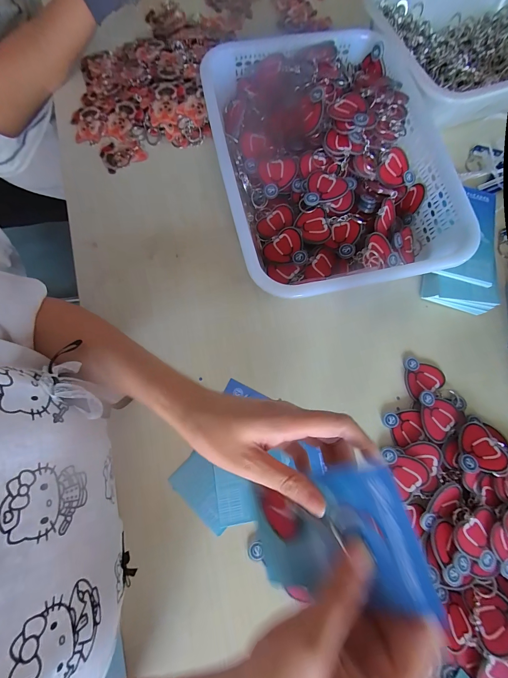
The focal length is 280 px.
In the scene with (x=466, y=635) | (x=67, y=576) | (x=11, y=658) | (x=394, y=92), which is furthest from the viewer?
(x=394, y=92)

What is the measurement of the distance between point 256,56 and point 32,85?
35.1cm

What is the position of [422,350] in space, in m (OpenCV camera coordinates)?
(0.216, 0.015, 0.362)

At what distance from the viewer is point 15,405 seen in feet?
0.621

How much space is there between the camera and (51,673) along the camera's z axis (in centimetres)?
15.7

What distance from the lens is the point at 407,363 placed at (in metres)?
0.356

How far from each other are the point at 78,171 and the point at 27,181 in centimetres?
38.7

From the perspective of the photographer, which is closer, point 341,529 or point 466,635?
point 341,529

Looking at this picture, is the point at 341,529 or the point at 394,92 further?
the point at 394,92

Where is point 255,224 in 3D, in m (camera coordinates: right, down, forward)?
(0.003, -0.152, 0.379)

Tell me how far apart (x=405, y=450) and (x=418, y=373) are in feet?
0.311

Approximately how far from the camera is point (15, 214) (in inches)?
28.27

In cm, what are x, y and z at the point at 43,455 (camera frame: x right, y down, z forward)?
(-14.4, 8.0, 19.4)

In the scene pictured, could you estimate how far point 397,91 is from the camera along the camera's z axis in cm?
36.4

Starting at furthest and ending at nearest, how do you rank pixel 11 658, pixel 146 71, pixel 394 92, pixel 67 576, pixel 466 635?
pixel 146 71 → pixel 394 92 → pixel 466 635 → pixel 67 576 → pixel 11 658

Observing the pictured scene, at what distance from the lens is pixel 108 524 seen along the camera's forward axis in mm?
233

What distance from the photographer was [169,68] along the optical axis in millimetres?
417

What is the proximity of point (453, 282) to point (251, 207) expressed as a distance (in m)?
0.285

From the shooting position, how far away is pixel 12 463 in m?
0.176

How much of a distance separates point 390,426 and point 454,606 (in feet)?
0.600

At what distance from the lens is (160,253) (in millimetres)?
375

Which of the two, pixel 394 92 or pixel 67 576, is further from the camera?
pixel 394 92

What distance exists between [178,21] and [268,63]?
243 millimetres
